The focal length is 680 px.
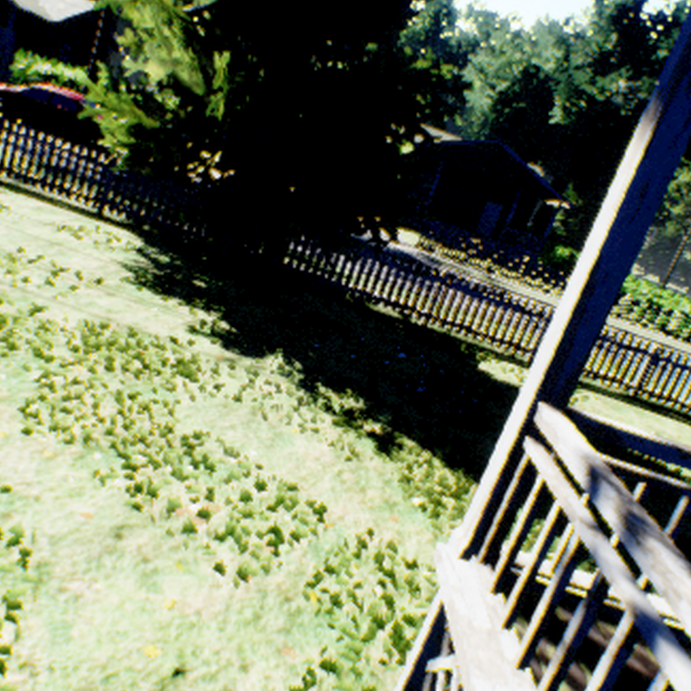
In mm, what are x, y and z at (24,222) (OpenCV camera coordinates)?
(-5656, -2181, 11615)

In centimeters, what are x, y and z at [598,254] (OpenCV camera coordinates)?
(126, -47, 345)

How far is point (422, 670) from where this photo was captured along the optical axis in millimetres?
4117

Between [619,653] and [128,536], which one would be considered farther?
[128,536]

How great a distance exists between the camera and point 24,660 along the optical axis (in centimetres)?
353

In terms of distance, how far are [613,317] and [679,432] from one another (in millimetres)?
18468

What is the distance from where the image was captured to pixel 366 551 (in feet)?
18.7

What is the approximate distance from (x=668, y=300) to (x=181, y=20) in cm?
2996

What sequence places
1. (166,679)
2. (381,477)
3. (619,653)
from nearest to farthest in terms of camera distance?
(619,653)
(166,679)
(381,477)

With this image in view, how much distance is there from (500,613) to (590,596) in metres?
0.85

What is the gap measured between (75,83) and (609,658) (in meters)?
35.1

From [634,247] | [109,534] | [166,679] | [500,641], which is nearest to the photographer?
[500,641]

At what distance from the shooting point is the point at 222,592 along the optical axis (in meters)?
4.58

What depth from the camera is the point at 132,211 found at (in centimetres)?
1446

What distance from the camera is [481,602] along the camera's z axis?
3561 mm

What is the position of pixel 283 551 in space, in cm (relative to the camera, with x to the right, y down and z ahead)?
(-48, 156, 526)

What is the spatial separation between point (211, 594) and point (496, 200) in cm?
4452

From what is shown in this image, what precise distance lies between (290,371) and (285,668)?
17.4ft

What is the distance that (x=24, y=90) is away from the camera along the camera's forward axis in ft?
80.0

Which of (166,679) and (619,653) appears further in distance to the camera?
(166,679)

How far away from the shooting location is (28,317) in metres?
7.57

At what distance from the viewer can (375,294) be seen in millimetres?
16268
